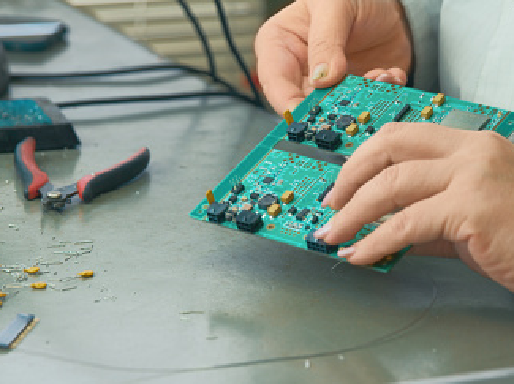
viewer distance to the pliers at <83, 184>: 119.4 cm
